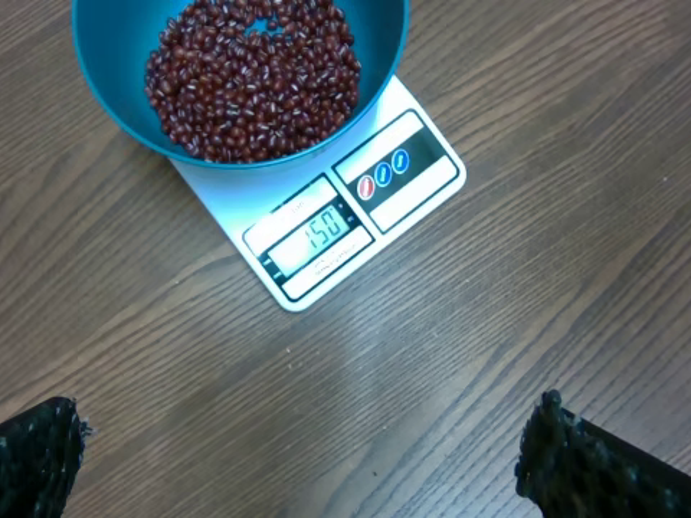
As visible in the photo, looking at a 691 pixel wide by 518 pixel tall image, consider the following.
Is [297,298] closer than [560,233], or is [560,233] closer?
[297,298]

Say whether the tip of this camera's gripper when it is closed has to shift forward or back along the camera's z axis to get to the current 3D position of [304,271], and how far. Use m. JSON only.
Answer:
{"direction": "forward", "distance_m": 0.204}

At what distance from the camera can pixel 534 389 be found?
0.317 metres

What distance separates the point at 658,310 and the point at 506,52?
0.208 metres

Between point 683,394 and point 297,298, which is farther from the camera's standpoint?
point 683,394

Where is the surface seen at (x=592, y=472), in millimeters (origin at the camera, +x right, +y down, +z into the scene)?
(40, 34, 78)

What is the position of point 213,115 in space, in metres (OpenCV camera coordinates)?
(-0.075, -0.082, 0.262)

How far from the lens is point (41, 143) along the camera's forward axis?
31.3 cm

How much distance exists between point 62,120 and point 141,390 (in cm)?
19.8

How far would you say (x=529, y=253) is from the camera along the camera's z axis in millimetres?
328

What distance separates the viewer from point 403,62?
0.340 meters

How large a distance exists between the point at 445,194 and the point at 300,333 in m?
0.132

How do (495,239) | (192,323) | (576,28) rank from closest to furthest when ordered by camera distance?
1. (192,323)
2. (495,239)
3. (576,28)

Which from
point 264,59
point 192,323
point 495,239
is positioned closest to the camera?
point 264,59

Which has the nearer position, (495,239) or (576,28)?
(495,239)

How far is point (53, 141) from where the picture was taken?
314 mm

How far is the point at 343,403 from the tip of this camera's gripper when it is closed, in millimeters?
220

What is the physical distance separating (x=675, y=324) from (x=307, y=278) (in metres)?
0.251

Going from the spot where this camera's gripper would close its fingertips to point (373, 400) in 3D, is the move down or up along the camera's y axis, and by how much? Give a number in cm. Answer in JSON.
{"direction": "down", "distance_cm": 5.9}

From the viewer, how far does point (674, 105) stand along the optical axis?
0.350 m

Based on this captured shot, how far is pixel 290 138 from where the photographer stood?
10.35 inches

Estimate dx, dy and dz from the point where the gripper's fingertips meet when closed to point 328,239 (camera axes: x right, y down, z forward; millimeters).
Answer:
(-3, -47, 208)

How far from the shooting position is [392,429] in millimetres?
307

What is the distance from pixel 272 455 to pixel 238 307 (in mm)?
98

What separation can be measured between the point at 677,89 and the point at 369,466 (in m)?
0.342

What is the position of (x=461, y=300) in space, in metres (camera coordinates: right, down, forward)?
(0.077, 0.028, 0.321)

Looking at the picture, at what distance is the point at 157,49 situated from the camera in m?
0.279
